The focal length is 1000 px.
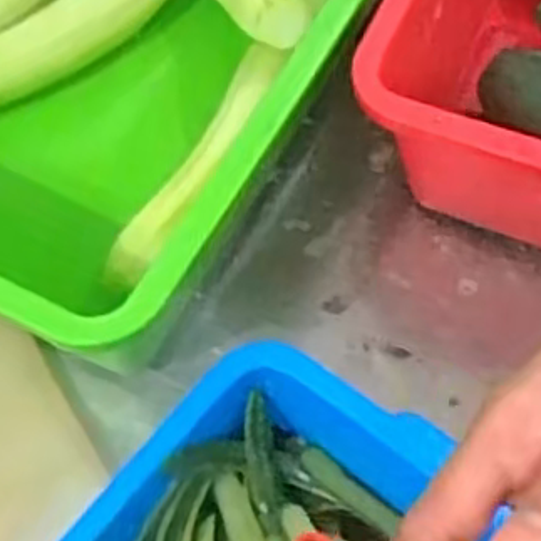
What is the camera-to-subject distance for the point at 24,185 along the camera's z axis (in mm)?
564

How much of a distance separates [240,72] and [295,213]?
0.289 ft

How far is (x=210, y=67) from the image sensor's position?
1.921ft

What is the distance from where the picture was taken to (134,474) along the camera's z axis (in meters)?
0.421

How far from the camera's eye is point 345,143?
58.9 cm

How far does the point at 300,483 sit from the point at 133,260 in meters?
0.138

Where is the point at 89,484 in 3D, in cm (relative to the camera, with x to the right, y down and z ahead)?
(-8.9, 10.6, 52.0)

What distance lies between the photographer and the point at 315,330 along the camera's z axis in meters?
0.546

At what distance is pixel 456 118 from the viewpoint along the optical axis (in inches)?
17.39

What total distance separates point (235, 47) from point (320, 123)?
6.7 centimetres

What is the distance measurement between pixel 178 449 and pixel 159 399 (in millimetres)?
108

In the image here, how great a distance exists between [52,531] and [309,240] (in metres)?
0.198

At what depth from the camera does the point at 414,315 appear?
21.73 inches

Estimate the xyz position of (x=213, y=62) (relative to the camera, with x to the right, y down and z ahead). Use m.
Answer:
(-0.034, -0.122, 0.586)

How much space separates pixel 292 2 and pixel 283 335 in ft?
0.585

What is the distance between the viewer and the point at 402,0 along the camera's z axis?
508mm

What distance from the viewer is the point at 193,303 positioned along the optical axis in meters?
0.545

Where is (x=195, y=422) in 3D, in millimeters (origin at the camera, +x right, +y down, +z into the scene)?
(-31, 63, 431)
